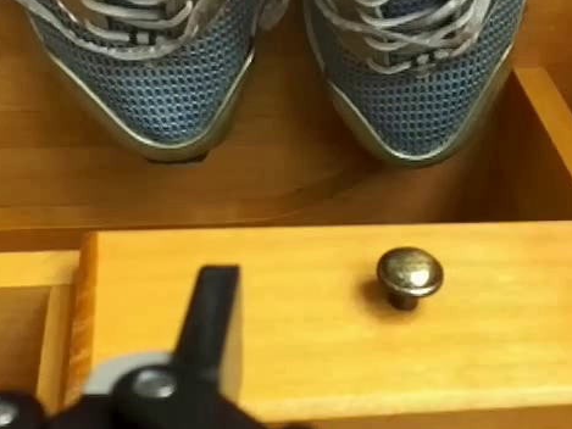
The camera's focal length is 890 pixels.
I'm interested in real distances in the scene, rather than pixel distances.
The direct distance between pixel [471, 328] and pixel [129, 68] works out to 18 centimeters.
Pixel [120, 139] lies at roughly 40 centimeters from the camera.
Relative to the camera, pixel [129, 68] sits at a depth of 38 centimeters.
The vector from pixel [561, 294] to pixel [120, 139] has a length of 21 centimeters.
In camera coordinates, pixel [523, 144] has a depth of 44 centimeters.
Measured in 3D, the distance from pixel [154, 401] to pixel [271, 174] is 40 centimeters.
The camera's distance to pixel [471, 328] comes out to 28 centimeters.
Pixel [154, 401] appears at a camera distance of 11 centimeters.
